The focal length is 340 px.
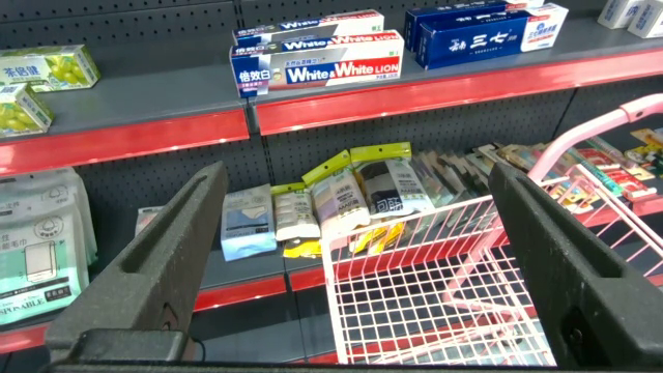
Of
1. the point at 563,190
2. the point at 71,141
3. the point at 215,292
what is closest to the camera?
the point at 71,141

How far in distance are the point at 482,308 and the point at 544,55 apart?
668 mm

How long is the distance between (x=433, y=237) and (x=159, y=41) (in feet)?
2.288

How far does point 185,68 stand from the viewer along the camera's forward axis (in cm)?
53.9

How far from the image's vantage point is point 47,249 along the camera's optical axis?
0.705m

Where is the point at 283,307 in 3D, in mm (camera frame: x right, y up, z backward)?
(-156, -408, -1145)

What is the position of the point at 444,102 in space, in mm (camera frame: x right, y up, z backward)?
(165, 120, -491)

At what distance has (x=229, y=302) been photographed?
2.421ft

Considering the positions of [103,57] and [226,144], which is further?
[226,144]

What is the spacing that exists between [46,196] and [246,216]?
441 millimetres

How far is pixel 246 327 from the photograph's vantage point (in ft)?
3.574

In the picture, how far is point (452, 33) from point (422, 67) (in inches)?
2.30

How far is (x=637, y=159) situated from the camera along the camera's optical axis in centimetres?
108.8

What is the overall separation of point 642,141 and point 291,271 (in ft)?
4.122

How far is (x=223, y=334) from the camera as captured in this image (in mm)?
1078

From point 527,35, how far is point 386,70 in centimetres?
24.5

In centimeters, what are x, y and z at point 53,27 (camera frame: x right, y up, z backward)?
(-48.2, 27.6, -59.5)

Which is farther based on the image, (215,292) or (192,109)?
(215,292)

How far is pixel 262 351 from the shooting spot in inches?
41.89

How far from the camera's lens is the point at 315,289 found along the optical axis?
1.179m

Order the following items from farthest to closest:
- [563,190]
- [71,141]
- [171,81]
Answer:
[563,190]
[171,81]
[71,141]

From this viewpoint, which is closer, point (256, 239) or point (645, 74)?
point (645, 74)

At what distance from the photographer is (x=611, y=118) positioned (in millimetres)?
545
